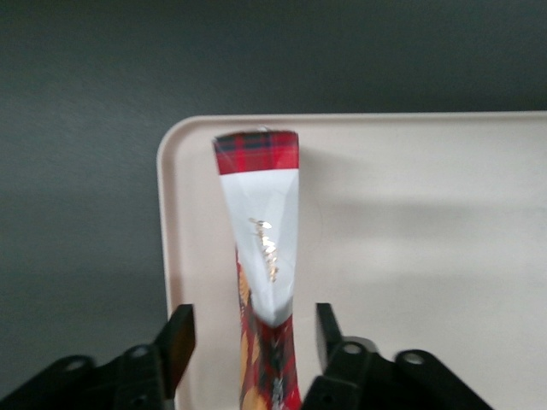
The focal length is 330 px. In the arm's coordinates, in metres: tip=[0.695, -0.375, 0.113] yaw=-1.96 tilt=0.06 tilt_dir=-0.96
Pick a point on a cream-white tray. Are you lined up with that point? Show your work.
Cream-white tray: at (427, 214)
Going straight down, the gripper lands at: (251, 315)
Error right in the image ≈ 0.141 m
Error up in the image ≈ 0.034 m
Image right, in the arm's axes = (cos(yaw), sin(yaw)) = (cos(-1.96), sin(-1.96)) = (-0.379, -0.925)
Image up, in the arm's axes = (-sin(yaw), cos(yaw)) = (0.925, -0.379)
Move = error right · image right + error up · image up = 0.141 · (-0.379, -0.925) + 0.034 · (0.925, -0.379) = (-0.022, -0.143) m
Goal = tip + move = (0.695, -0.375) + (-0.022, -0.143) = (0.673, -0.518) m
Length of the move = √((-0.022)² + (-0.143)²) = 0.145 m
Lined up (within 0.02 m)? 0.145 ≥ 0.02, so no
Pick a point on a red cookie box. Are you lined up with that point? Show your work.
Red cookie box: at (261, 222)
Going straight down, the gripper lands at: (251, 315)
Error right in the image ≈ 0.006 m
Error up in the image ≈ 0.047 m
Image right, in the arm's axes = (cos(yaw), sin(yaw)) = (cos(-1.96), sin(-1.96)) = (-0.379, -0.925)
Image up, in the arm's axes = (-sin(yaw), cos(yaw)) = (0.925, -0.379)
Move = error right · image right + error up · image up = 0.006 · (-0.379, -0.925) + 0.047 · (0.925, -0.379) = (0.041, -0.023) m
Goal = tip + move = (0.695, -0.375) + (0.041, -0.023) = (0.736, -0.398) m
Length of the move = √(0.041² + (-0.023)²) = 0.047 m
Lined up (within 0.02 m)? 0.047 ≥ 0.02, so no
